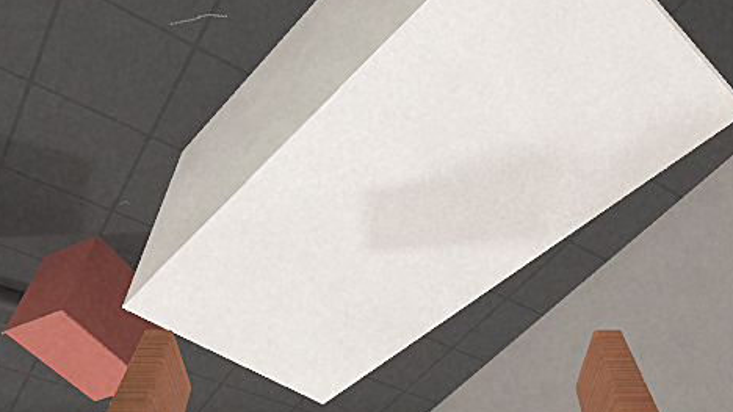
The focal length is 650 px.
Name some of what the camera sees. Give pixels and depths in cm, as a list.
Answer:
- box (422, 141): 14.3 cm
- block (82, 317): 24.0 cm

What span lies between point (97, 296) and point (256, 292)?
0.345ft

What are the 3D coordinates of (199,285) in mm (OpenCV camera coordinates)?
(-44, 21, 173)

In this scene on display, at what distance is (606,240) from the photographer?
26.4cm

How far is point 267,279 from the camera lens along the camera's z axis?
0.563 feet

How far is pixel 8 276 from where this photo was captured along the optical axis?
27.8 centimetres

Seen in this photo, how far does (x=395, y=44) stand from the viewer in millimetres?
128

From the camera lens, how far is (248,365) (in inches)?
7.69

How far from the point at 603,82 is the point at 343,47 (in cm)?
5.8

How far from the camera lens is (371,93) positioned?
0.444ft

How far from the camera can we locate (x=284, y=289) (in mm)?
174

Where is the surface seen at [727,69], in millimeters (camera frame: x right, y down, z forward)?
(122, -46, 213)

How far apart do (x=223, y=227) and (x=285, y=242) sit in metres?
0.016

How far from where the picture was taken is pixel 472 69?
13.2 centimetres
